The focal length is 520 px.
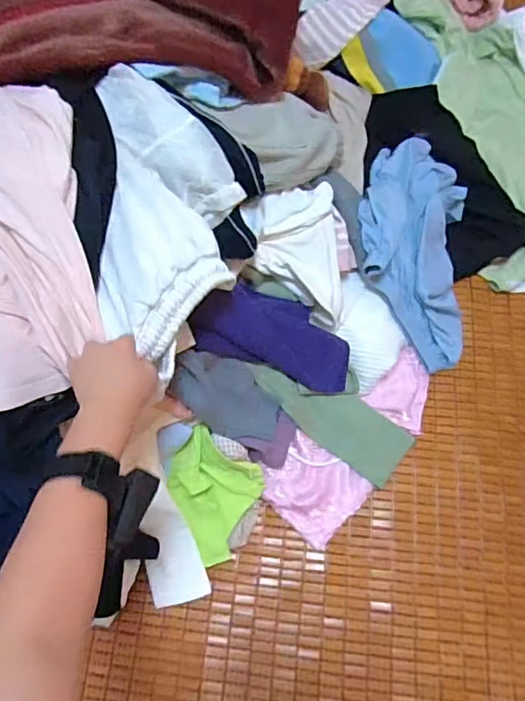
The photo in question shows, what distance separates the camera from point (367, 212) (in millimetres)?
807

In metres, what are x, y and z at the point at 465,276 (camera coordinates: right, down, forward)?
(0.355, -0.129, 0.927)

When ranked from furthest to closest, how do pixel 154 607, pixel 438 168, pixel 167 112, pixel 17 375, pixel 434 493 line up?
1. pixel 438 168
2. pixel 434 493
3. pixel 154 607
4. pixel 167 112
5. pixel 17 375

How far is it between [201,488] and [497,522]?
44.4cm

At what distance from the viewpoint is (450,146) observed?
945mm

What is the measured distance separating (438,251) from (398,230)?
92 millimetres

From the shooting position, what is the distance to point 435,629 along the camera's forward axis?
718mm

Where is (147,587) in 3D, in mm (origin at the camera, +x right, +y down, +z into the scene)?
(-166, 342, 732)

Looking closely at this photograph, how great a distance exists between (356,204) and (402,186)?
9.7 centimetres

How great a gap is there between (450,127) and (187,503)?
0.783 meters

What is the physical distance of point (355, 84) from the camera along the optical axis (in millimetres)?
962

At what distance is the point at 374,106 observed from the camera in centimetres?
95.0

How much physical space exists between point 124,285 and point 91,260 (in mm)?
47

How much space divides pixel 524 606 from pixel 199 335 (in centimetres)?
58.9

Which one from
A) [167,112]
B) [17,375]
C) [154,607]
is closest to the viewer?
[17,375]

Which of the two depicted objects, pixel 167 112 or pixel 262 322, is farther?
pixel 262 322

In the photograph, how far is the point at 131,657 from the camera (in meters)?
0.701

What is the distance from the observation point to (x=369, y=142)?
3.102ft

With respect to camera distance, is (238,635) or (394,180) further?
(394,180)

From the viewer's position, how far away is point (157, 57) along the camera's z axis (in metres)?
0.684

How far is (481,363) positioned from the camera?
34.00 inches

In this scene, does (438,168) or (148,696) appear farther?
(438,168)

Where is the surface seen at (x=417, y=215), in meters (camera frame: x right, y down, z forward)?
(0.253, -0.220, 0.862)
